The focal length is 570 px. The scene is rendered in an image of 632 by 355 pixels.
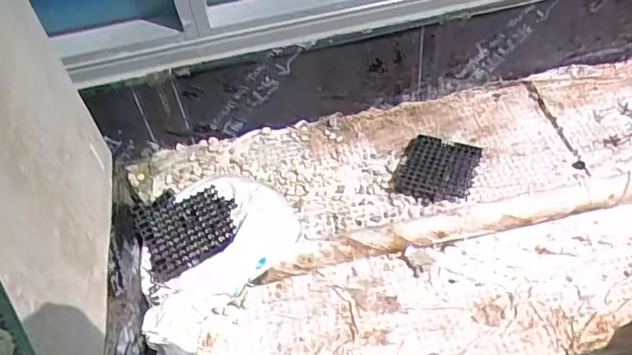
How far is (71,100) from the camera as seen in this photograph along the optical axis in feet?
4.257

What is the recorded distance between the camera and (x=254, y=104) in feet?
6.124

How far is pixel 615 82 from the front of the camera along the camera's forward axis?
2100mm

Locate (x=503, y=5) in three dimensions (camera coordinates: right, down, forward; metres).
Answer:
(0.617, -0.566, 1.867)

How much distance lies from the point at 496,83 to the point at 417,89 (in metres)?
0.305

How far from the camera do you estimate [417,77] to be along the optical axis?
77.61 inches

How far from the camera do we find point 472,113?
2.015 m

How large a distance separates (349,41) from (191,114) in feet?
1.826

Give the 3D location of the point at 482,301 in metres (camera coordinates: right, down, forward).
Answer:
(0.462, 0.344, 1.576)

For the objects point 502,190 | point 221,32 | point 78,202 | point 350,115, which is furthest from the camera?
point 350,115

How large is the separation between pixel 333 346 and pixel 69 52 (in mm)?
1077

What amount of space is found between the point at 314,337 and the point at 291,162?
617 millimetres

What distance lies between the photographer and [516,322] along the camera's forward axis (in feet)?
5.019

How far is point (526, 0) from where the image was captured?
1.865m

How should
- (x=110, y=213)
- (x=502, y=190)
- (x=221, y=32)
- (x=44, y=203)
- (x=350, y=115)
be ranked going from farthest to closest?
(x=350, y=115) > (x=502, y=190) > (x=221, y=32) > (x=110, y=213) > (x=44, y=203)

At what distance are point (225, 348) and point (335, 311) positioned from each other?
31.1 centimetres

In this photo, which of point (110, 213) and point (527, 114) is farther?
point (527, 114)

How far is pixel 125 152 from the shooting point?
189.3 centimetres

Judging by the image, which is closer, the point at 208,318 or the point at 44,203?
the point at 44,203

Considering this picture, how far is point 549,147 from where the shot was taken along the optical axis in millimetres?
1916

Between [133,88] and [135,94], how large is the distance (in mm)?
24

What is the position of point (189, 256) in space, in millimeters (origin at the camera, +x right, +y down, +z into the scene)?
(-348, 217, 1566)

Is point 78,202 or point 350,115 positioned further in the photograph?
point 350,115
